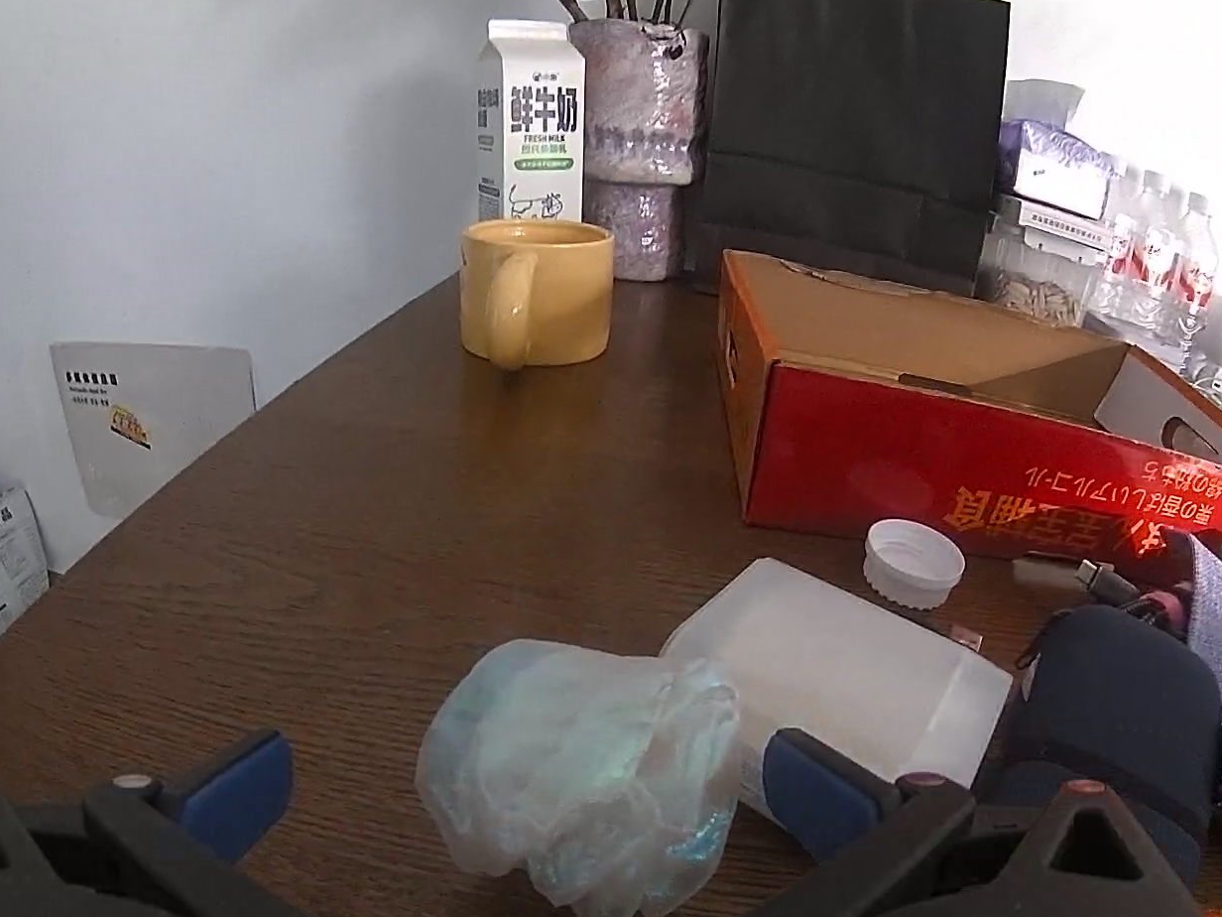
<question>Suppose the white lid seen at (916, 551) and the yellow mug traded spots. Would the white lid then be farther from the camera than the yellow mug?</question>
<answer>yes</answer>
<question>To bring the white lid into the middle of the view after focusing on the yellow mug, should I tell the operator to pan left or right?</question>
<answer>right</answer>
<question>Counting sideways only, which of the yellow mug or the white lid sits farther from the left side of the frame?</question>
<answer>the white lid</answer>
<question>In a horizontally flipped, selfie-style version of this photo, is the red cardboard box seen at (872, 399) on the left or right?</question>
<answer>left</answer>
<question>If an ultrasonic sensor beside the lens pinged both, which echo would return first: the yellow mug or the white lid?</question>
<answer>the white lid</answer>
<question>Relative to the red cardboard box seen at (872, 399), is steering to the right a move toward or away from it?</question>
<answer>toward</answer>
